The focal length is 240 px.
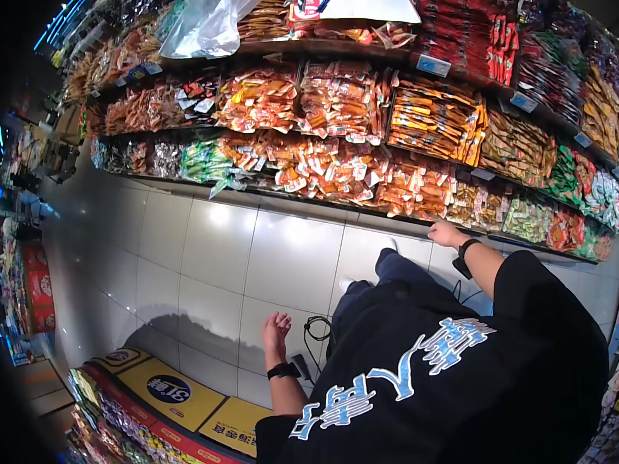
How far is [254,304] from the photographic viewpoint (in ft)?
5.262

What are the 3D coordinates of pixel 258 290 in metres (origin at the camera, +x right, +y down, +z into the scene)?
(-0.370, 0.409, 1.625)

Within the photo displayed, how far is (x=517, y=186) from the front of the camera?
0.723 m

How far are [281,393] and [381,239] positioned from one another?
3.760 feet

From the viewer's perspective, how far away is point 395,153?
803mm

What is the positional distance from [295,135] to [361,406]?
2.709 ft

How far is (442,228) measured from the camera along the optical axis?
23.62 inches

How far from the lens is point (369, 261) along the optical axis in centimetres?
141.5

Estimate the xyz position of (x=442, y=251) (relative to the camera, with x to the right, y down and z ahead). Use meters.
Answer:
(0.899, 0.136, 1.444)

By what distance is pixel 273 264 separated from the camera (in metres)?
1.813

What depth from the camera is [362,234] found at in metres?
1.468

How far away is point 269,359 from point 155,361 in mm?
1941

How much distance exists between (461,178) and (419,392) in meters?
0.884

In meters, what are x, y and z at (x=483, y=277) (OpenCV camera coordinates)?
(0.384, 0.104, 0.421)

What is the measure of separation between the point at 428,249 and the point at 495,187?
76.0 cm

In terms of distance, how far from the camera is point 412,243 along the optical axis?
143.2cm

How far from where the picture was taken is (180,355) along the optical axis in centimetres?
163.2
